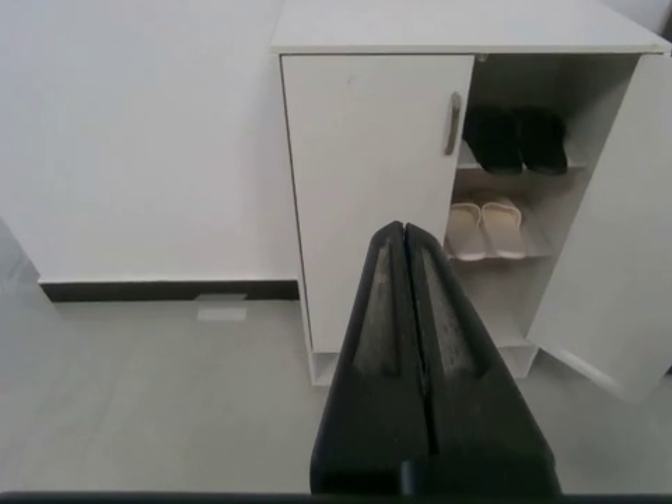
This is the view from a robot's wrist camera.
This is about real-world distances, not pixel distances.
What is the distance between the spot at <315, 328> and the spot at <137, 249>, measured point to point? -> 613 mm
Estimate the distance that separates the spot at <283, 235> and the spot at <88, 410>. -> 652 mm
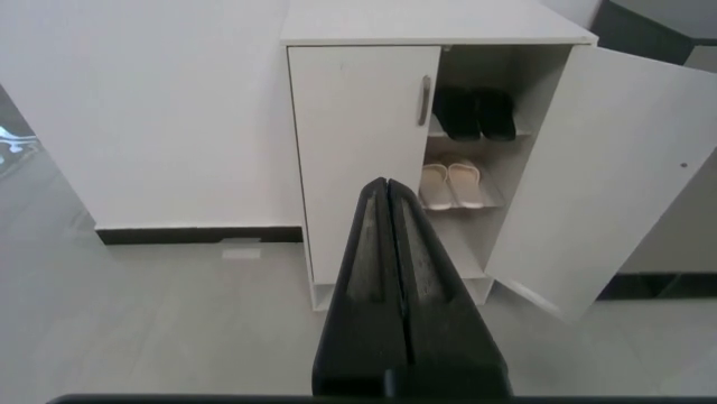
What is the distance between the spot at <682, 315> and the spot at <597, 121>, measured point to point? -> 956 mm
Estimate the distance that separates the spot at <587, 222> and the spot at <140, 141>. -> 1238 mm
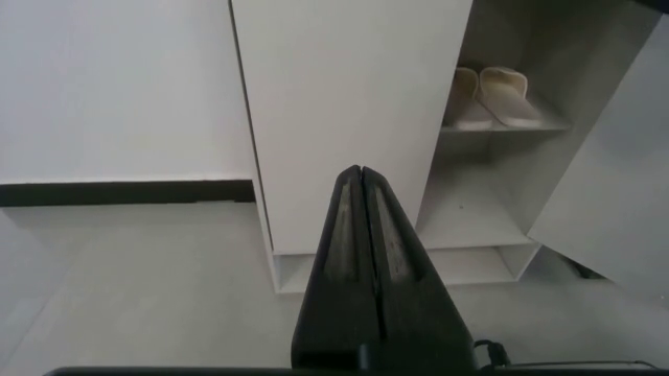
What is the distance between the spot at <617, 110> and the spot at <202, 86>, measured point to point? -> 769 mm
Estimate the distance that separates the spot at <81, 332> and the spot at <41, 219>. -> 418 mm
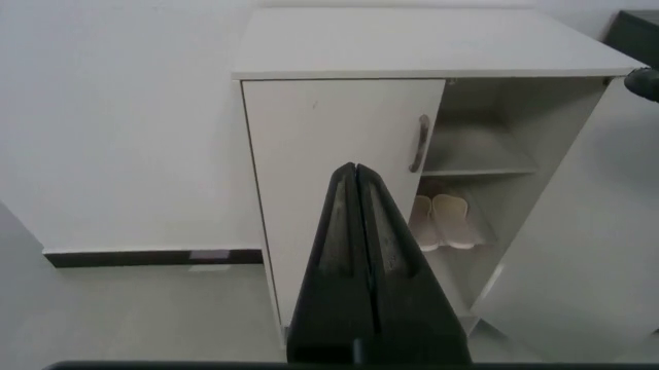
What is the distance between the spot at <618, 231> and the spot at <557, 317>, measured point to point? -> 276 mm
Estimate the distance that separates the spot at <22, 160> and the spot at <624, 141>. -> 1298 mm
